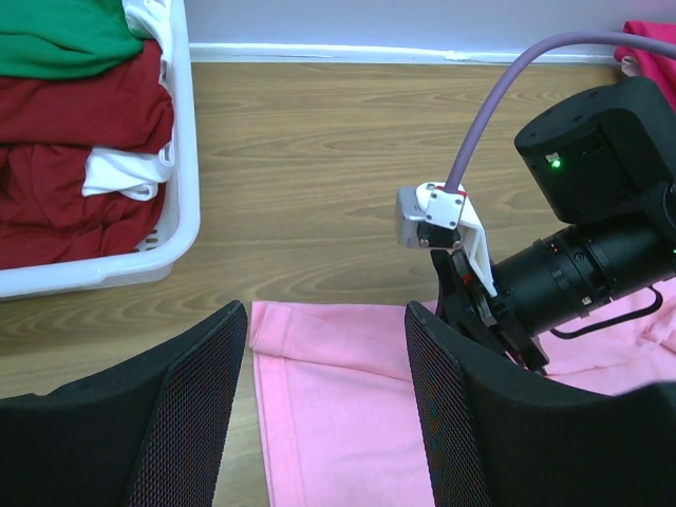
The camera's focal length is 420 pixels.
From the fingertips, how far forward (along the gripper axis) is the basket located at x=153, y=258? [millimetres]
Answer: Close to 91 millimetres.
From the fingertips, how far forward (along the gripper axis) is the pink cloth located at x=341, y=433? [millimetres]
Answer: Close to 25 millimetres.
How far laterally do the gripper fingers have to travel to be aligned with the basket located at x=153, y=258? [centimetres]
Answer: Roughly 11.5 centimetres left.
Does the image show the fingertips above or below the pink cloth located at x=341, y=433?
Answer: In the image, the fingertips are above the pink cloth located at x=341, y=433.
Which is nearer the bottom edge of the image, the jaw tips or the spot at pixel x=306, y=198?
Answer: The jaw tips are closer to the bottom edge than the spot at pixel x=306, y=198.
